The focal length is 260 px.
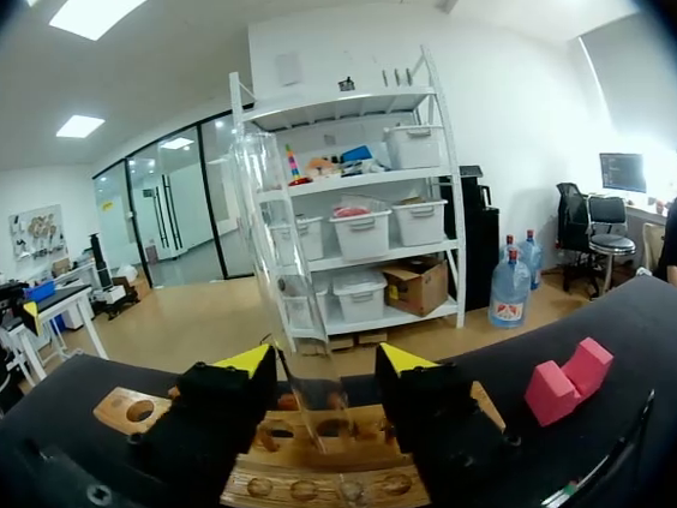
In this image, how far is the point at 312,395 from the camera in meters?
0.09

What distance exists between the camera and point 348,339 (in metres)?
1.52

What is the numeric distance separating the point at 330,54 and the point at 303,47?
0.751 feet

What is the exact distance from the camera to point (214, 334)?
1916mm

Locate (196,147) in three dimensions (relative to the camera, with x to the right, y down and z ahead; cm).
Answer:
(-201.8, -153.4, 298.1)

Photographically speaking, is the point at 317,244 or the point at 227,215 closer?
the point at 317,244

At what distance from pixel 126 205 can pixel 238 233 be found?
2.35m

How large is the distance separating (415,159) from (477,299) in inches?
41.93

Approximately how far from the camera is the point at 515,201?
170.5 centimetres

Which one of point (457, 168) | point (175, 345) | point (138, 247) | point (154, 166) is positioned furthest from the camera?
point (138, 247)

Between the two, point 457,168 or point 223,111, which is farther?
point 223,111

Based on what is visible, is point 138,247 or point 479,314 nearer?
point 479,314

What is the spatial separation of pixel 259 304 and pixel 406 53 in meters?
2.64

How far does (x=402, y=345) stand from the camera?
56.15 inches

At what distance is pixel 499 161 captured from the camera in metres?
1.63

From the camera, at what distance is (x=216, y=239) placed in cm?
326.0

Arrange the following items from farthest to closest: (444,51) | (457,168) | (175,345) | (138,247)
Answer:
(138,247) > (175,345) > (444,51) > (457,168)

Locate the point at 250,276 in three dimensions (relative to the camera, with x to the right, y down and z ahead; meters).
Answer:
(-1.208, 0.312, 3.334)

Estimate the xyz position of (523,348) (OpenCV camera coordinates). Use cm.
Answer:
(20.9, 10.6, 21.4)

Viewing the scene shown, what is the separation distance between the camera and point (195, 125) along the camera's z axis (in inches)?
112.46

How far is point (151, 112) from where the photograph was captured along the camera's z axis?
2.62 metres

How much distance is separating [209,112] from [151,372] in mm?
3602

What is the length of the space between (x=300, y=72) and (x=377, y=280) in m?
1.59
